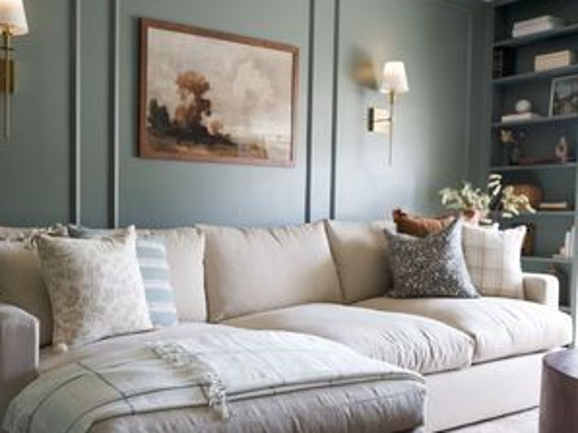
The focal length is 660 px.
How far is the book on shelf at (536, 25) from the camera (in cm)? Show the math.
Edge pixels: (511, 31), (562, 20)
Physical span ≈ 34.6 cm
Span in pixels = √((562 - 511)² + (31 - 20)²) = 52 px
Distance = focal length · physical span / span in pixels = 660 · 34.6 / 52 = 439.2 cm
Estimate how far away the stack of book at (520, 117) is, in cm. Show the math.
Edge pixels: (500, 121), (541, 117)
Physical span ≈ 29.5 cm
Span in pixels = √((541 - 500)² + (121 - 117)²) = 41 px
Distance = focal length · physical span / span in pixels = 660 · 29.5 / 41 = 474.9 cm
